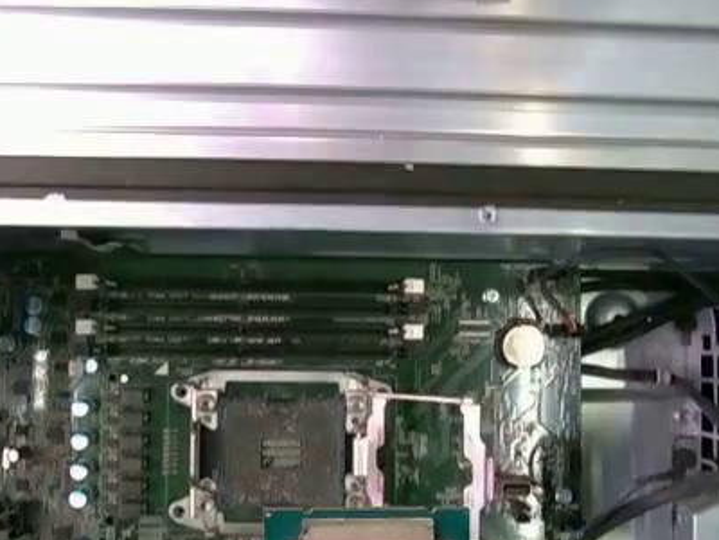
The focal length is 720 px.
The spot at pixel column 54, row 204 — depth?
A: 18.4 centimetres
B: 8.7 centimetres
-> A
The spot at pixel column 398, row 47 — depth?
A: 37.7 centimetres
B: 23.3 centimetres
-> A
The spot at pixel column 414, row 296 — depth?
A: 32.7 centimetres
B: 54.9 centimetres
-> A
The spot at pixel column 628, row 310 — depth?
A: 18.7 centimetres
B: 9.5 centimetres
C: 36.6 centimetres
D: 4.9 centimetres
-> C
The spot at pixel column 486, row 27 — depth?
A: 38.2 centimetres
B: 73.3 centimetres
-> A
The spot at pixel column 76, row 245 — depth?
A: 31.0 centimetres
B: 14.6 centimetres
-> A
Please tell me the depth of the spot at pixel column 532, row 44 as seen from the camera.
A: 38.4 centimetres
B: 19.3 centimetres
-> A
